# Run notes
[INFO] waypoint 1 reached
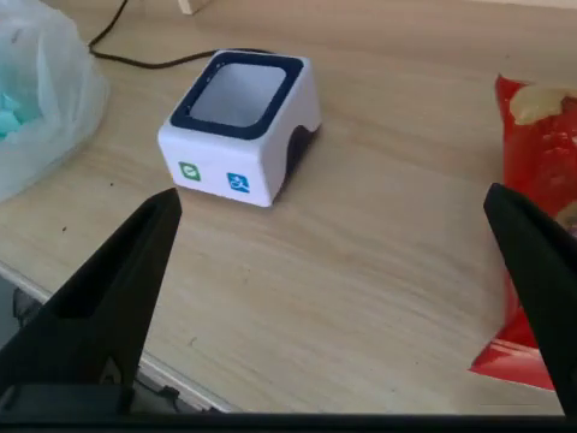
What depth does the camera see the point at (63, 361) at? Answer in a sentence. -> The distance from the camera to the point at (63, 361) is 67mm.
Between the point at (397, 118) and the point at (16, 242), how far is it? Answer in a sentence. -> Measured point to point, the point at (16, 242) and the point at (397, 118) are 335mm apart.
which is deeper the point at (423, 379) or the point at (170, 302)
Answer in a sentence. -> Seen from the camera, of the point at (423, 379) and the point at (170, 302) the further one is the point at (170, 302).
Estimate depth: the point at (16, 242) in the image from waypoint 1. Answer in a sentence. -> The picture puts the point at (16, 242) in the image from waypoint 1 at a depth of 319mm.
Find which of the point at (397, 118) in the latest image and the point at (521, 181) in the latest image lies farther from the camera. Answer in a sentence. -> For the point at (397, 118) in the latest image versus the point at (521, 181) in the latest image, the deeper object is the point at (397, 118) in the latest image.
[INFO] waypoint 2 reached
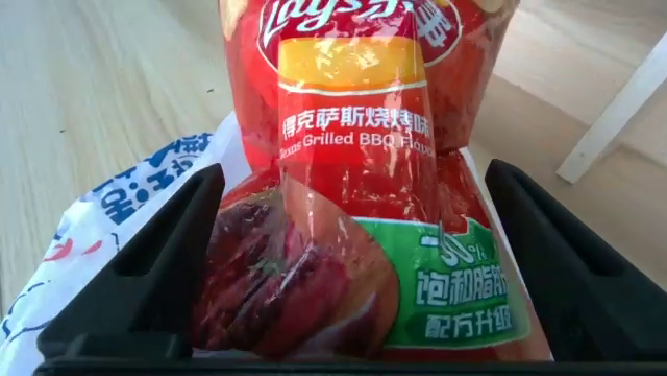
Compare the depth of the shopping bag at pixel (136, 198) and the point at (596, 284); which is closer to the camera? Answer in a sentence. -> In the comparison between the shopping bag at pixel (136, 198) and the point at (596, 284), the closer to the camera is the point at (596, 284).
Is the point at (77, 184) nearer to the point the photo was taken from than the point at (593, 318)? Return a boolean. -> false
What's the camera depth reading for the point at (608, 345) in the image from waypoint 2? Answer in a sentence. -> The point at (608, 345) in the image from waypoint 2 is at a depth of 66mm.
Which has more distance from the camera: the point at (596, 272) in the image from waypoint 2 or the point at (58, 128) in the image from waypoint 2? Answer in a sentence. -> Looking at the point at (58, 128) in the image from waypoint 2 and the point at (596, 272) in the image from waypoint 2, the one further back is the point at (58, 128) in the image from waypoint 2.
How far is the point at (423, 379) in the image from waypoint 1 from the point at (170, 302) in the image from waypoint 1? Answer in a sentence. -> The distance separating the point at (423, 379) in the image from waypoint 1 and the point at (170, 302) in the image from waypoint 1 is roughly 164mm.
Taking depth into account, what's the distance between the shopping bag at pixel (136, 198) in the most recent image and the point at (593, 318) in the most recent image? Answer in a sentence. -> The shopping bag at pixel (136, 198) in the most recent image and the point at (593, 318) in the most recent image are 235mm apart.
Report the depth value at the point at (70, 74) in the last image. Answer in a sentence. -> By my estimate, the point at (70, 74) in the last image is 371mm from the camera.
